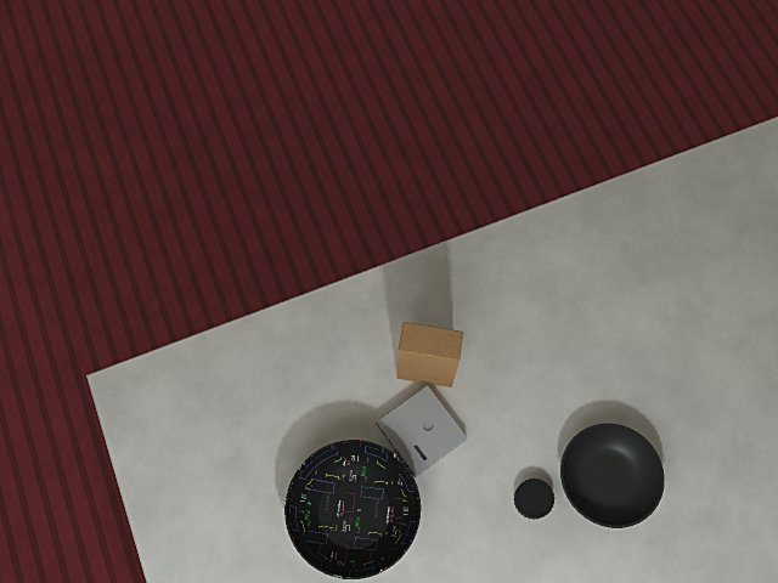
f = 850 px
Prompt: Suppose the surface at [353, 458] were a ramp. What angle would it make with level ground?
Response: Approximately 49 degrees

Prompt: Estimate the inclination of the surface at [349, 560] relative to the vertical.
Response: Approximately 46 degrees

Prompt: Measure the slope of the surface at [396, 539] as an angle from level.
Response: Approximately 49 degrees

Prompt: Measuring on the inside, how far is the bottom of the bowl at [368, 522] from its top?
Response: Approximately 4.2 centimeters

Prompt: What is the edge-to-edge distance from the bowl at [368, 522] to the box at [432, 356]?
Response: Approximately 8.3 centimeters

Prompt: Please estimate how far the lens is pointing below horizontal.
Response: Approximately 70 degrees

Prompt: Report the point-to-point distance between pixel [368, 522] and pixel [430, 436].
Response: Approximately 11.1 centimeters

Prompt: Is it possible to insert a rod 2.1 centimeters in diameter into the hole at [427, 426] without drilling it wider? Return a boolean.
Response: False

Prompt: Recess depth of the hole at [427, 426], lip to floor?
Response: Approximately 0.3 centimeters

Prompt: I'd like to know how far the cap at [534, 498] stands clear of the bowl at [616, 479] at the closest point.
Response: Approximately 1.3 centimeters

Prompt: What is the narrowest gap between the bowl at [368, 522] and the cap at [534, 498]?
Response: Approximately 10.4 centimeters

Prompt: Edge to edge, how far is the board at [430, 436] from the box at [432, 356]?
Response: Approximately 0.5 centimeters

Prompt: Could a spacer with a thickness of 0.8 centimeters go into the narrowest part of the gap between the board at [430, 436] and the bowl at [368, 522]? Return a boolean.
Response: True

